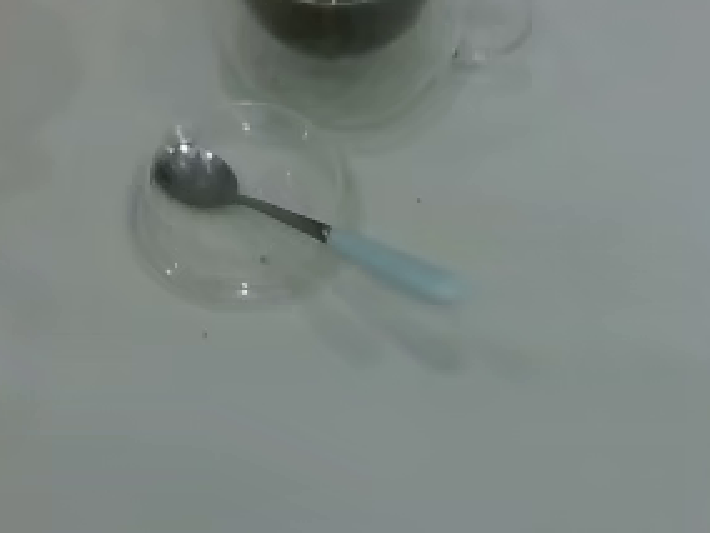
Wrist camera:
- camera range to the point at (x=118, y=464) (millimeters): 516
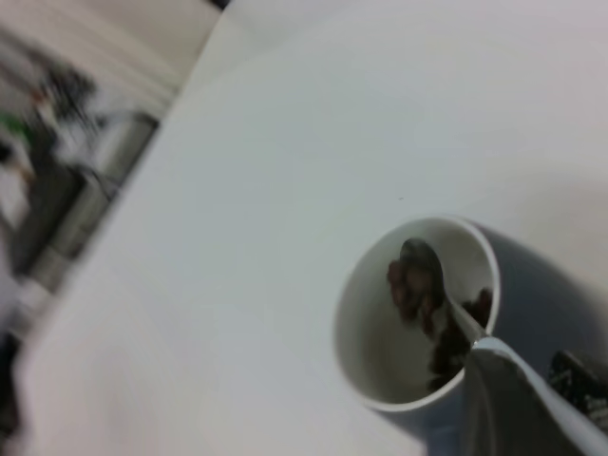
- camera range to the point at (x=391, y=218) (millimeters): 371
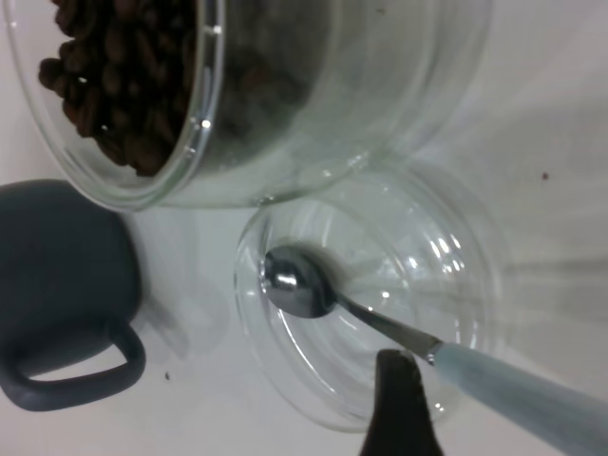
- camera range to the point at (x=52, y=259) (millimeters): 252
